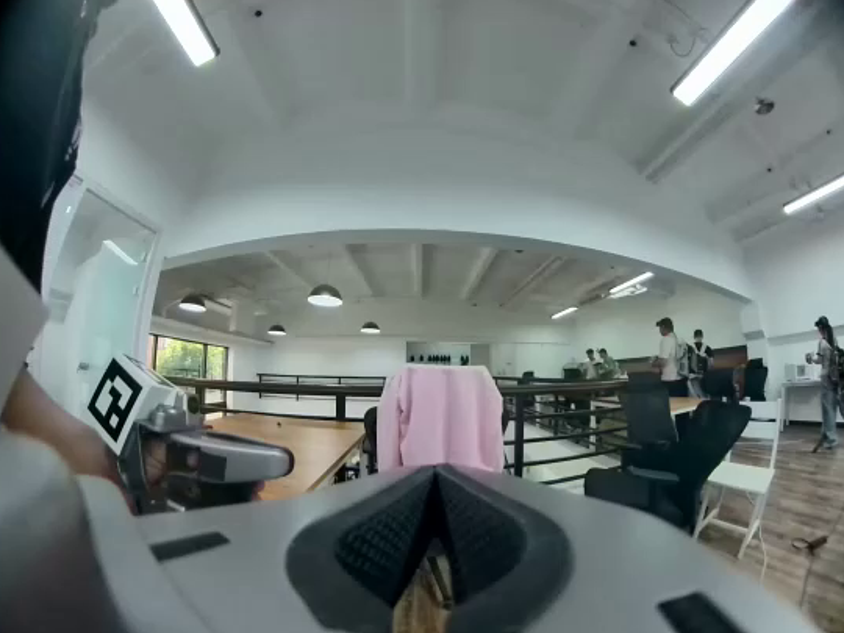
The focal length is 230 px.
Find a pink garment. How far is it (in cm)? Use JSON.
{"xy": [438, 414], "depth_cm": 68.7}
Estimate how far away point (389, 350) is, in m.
6.021
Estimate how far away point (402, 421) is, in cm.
69.4
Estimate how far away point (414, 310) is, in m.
6.218
